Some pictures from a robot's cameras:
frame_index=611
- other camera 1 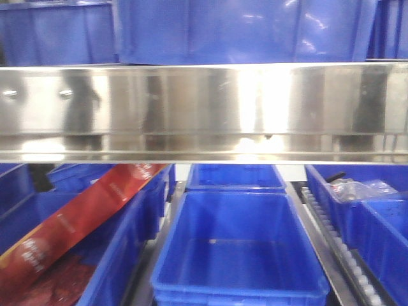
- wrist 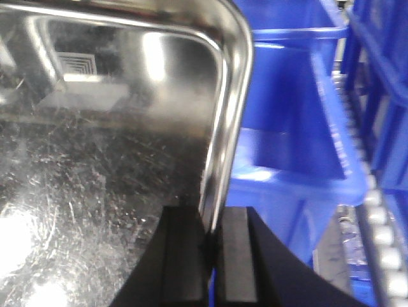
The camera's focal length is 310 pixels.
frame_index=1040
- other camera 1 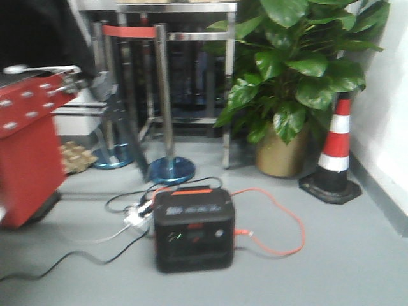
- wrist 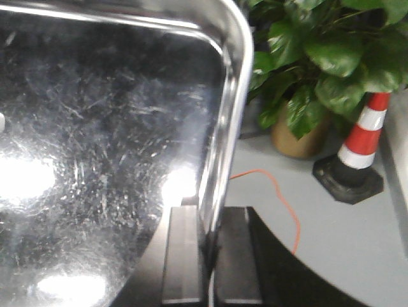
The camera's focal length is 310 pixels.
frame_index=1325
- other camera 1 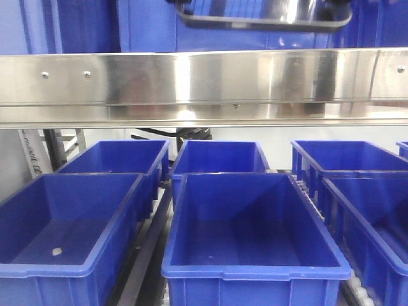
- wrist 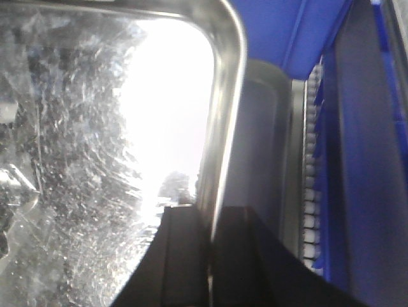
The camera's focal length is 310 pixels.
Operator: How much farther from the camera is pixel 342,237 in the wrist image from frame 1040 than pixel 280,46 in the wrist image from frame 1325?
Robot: 69.9 centimetres.
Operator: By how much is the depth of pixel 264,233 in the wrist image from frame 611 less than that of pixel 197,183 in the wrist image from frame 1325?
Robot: 6.4 centimetres.
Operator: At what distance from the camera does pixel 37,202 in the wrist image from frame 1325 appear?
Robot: 18.2 centimetres.
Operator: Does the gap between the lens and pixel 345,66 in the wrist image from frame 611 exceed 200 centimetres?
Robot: Nope.
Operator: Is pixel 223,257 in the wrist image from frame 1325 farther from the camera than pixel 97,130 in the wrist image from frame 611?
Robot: Nope.
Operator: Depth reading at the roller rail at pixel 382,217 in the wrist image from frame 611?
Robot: 45.9 centimetres.
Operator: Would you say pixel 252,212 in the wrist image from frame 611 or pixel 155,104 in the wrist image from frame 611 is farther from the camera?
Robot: Pixel 155,104 in the wrist image from frame 611.
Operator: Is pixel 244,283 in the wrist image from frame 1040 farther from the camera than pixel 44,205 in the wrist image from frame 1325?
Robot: Nope.
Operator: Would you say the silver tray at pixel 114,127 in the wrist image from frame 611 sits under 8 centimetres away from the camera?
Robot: Nope.
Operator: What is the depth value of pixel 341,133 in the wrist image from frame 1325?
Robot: 28.2 centimetres.
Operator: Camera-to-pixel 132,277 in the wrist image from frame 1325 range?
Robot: 7.6 centimetres.
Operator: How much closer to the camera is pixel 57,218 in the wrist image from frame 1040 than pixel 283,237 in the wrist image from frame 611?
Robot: 15.7 centimetres.
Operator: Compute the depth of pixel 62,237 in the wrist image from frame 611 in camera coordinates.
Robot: 15.4 centimetres.
